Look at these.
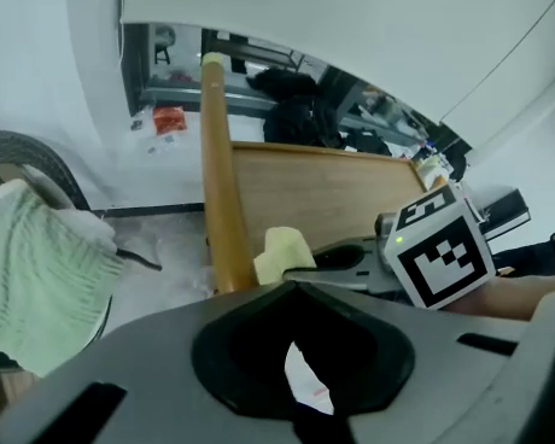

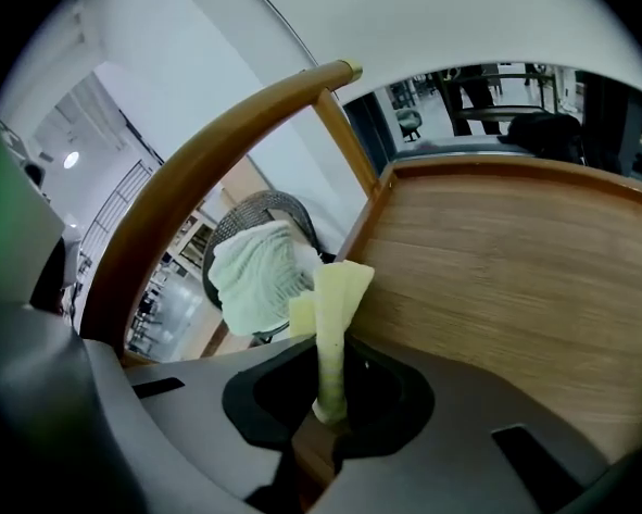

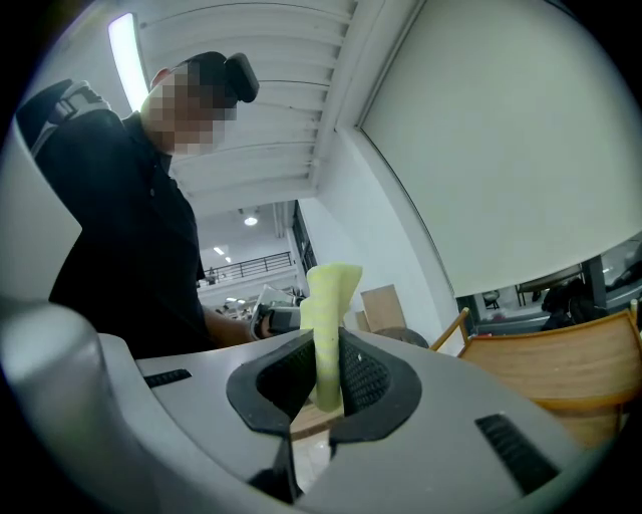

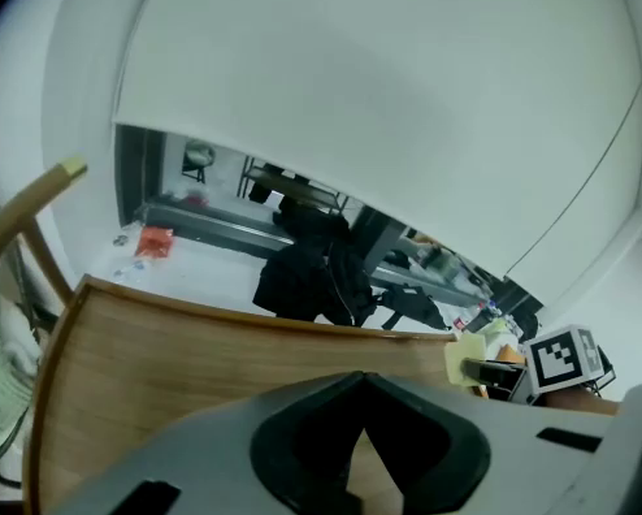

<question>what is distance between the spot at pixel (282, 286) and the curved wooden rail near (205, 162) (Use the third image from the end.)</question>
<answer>Somewhere around 15.1 inches.</answer>
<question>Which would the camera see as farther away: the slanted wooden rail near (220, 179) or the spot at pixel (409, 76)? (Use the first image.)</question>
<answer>The spot at pixel (409, 76) is deeper.</answer>
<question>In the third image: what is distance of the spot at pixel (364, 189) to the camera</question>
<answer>Around 49.9 inches.</answer>
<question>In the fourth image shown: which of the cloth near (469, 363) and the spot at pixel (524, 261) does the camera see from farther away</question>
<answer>The spot at pixel (524, 261) lies farther out.</answer>
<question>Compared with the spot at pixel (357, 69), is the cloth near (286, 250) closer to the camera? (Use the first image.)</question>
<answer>Yes.</answer>
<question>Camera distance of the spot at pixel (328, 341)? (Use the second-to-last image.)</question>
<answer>Its depth is about 3.5 inches.</answer>
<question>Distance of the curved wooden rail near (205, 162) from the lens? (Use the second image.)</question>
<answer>About 2.5 inches.</answer>
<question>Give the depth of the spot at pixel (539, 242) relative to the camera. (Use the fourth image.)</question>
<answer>About 26.9 inches from the camera.</answer>
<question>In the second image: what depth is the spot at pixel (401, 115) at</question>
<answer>33.9 inches or so.</answer>
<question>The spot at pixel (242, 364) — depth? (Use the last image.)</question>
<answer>That's 7.8 inches.</answer>
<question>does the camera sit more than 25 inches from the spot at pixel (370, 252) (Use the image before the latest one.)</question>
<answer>Yes.</answer>
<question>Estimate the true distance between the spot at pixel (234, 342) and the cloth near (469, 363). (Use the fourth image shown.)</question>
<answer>About 13.5 inches apart.</answer>
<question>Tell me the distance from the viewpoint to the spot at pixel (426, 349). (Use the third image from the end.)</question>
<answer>Around 3.0 inches.</answer>
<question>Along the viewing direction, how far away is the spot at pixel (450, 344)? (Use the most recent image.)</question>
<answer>Roughly 10.4 inches from the viewpoint.</answer>
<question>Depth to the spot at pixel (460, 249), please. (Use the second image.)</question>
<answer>Approximately 3.6 inches.</answer>
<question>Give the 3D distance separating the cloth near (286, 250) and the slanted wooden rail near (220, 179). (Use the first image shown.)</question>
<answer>~4.4 inches</answer>
